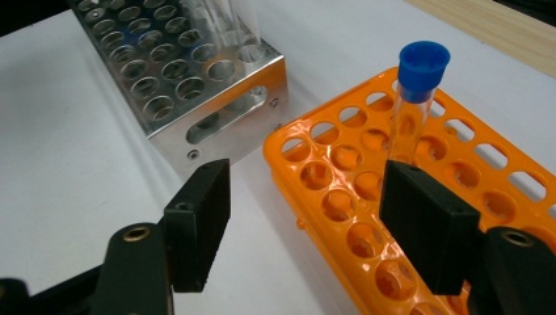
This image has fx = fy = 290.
Q1. In this wrist-camera shot, is the blue cap located at x=424, y=55 to the right or the left of the orange rack located at x=325, y=151?
A1. right

Q2. Relative to the camera, is the orange rack located at x=325, y=151 closer or farther than the blue cap located at x=424, y=55?
A2. farther

Q3. On screen, relative to the orange rack located at x=325, y=151, is the blue cap located at x=424, y=55 up or down?
A3. up

